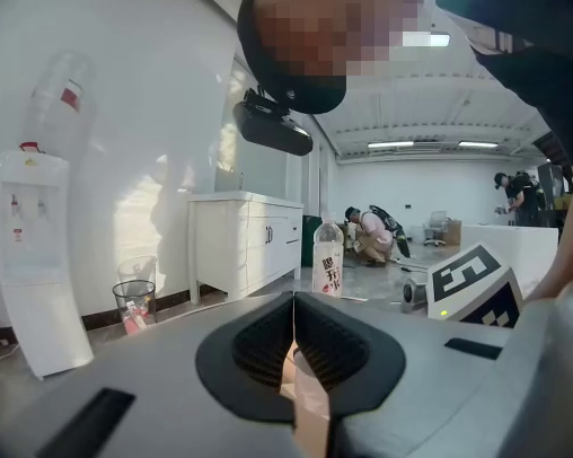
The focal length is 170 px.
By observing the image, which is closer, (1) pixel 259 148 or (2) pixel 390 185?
(1) pixel 259 148

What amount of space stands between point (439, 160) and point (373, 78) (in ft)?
11.764

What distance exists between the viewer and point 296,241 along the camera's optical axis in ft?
5.770

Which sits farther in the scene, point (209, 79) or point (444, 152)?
point (444, 152)

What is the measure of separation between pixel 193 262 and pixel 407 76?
379.9 centimetres

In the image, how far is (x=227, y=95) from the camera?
150.0cm

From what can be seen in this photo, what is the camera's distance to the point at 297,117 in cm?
278.3

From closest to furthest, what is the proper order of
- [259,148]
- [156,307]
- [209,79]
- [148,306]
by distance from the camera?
[148,306] < [156,307] < [209,79] < [259,148]

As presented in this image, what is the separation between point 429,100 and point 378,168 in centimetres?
255.4

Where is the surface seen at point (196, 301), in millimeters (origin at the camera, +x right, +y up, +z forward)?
(-683, -567, 1182)

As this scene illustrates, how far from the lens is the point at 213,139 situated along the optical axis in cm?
129.8

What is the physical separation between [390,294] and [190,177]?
1949mm

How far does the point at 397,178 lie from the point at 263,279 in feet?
16.402

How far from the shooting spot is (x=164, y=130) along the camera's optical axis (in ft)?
2.989

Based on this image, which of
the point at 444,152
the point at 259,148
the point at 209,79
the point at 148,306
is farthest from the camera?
the point at 444,152

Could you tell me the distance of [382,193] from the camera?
4586 millimetres

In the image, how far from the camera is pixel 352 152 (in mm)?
4825

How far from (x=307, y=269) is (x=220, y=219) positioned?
5.151 ft

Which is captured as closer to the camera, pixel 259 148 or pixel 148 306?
pixel 148 306

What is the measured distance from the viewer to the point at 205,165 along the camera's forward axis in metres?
1.271

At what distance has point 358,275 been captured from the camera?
6.327 feet

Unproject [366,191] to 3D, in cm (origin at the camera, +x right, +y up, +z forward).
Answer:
(244.3, 113.5, 481.1)

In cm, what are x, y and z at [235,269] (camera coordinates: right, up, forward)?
(-31.5, -24.9, 101.9)
